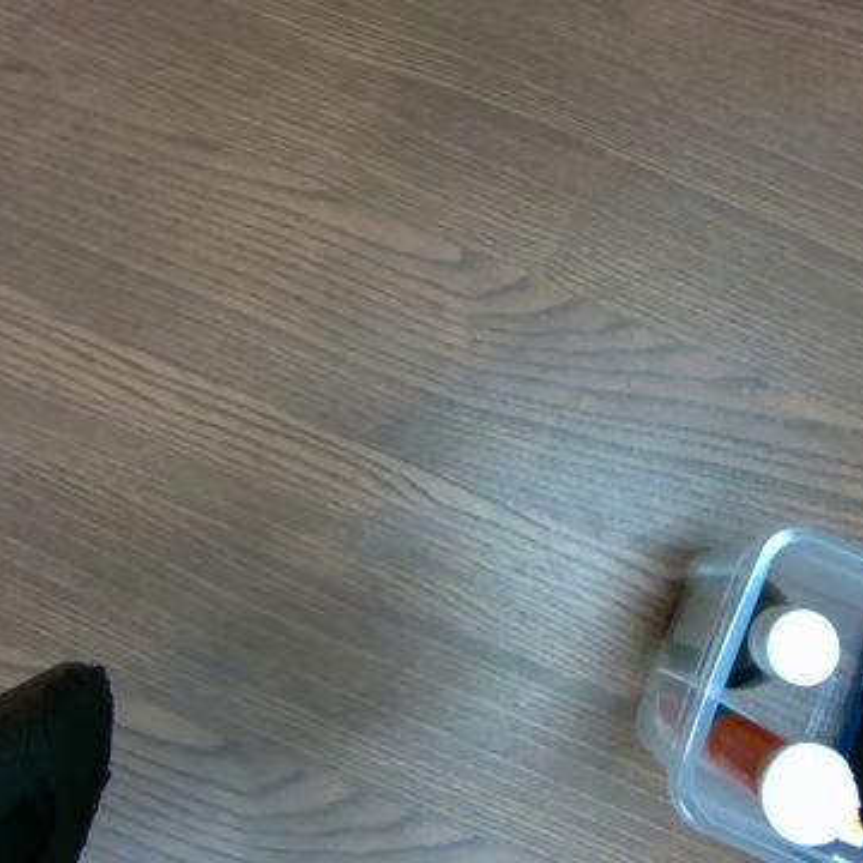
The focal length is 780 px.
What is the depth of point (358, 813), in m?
0.389
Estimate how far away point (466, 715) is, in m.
0.401
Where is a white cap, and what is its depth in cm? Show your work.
Position in the image: (794, 638)
Endpoints: (751, 646), (840, 646)
Apparent size = 840 - 751 = 89 px
Actual size ~ 3.4 cm
Distance from the camera = focal length * actual size / apparent size = 780 * 3.4 / 89 = 29.8 cm
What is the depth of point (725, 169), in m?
0.457
